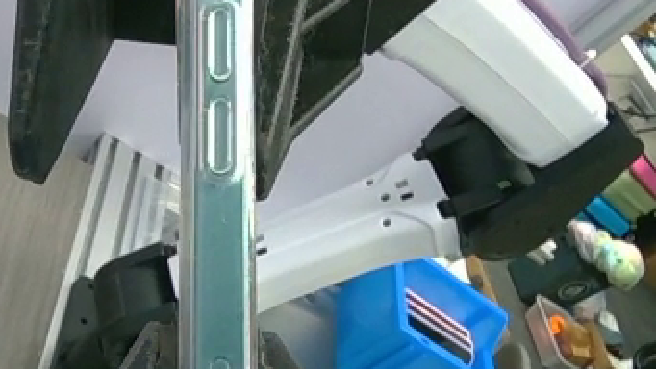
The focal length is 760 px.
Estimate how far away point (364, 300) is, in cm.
86.7
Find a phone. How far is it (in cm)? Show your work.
Position in the image: (218, 335)
Endpoints: (179, 246), (252, 245)
Apparent size = √((252 - 179)² + (246 - 245)²) = 73 px
Actual size ≈ 1.0 cm
Depth = focal length × actual size / apparent size = 760 × 1.0 / 73 = 10.4 cm
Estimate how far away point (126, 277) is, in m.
0.539
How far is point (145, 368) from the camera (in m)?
0.113
